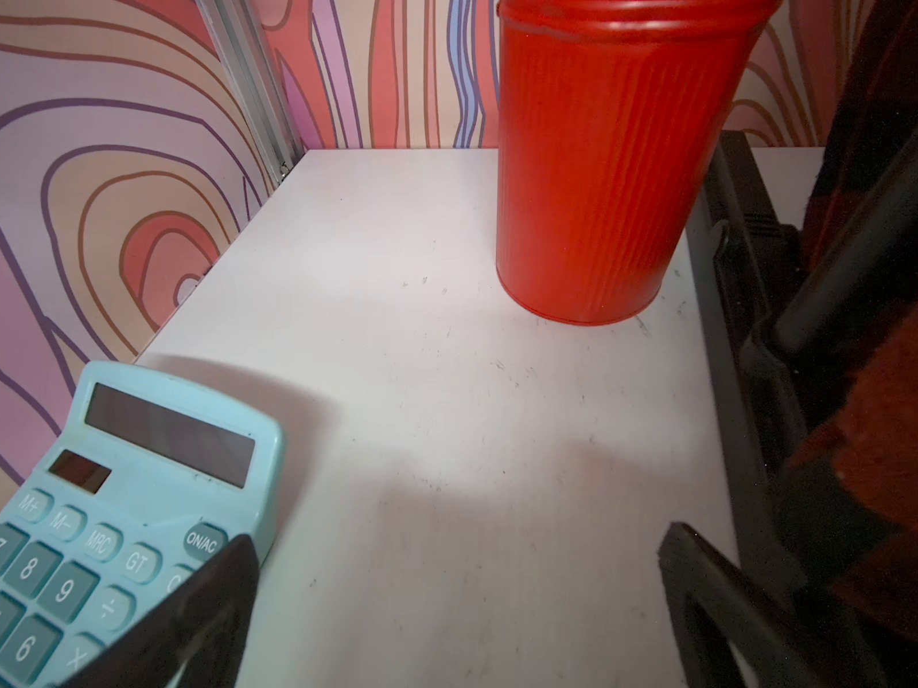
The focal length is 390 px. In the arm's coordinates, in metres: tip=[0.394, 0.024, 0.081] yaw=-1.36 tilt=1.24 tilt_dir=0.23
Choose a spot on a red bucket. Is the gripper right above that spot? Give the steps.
Red bucket: pixel (606, 166)
Spot straight below the gripper: (454, 618)
Offset right in the picture ≈ 0.070 m
Offset up in the picture ≈ 0.131 m
Picture right, in the arm's axes = (cos(yaw), sin(yaw)) = (cos(-1.36), sin(-1.36)) = (0.209, -0.978)
Picture up, in the arm's axes = (-sin(yaw), cos(yaw)) = (0.978, 0.209)
Move = offset right * picture right + offset up * picture up = 0.070 * (0.209, -0.978) + 0.131 * (0.978, 0.209) = (0.143, -0.041) m
Target = tip + move = (0.394, 0.024) + (0.143, -0.041) = (0.537, -0.017) m
Length of the move = sqrt(0.143^2 + (-0.041)^2) = 0.149 m
Lined up (within 0.02 m)? 0.149 >= 0.02, so no
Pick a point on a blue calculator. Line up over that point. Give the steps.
Blue calculator: pixel (69, 535)
Spot straight below the gripper: (454, 618)
Offset right in the picture ≈ -0.151 m
Offset up in the picture ≈ 0.023 m
Picture right, in the arm's axes = (cos(yaw), sin(yaw)) = (cos(-1.36), sin(-1.36)) = (0.209, -0.978)
Picture up, in the arm's axes = (-sin(yaw), cos(yaw)) = (0.978, 0.209)
Move = offset right * picture right + offset up * picture up = -0.151 * (0.209, -0.978) + 0.023 * (0.978, 0.209) = (-0.009, 0.152) m
Target = tip + move = (0.394, 0.024) + (-0.009, 0.152) = (0.385, 0.176) m
Length of the move = sqrt((-0.009)^2 + 0.152^2) = 0.152 m
Lined up to begin with (within 0.02 m)? 0.152 >= 0.02, so no
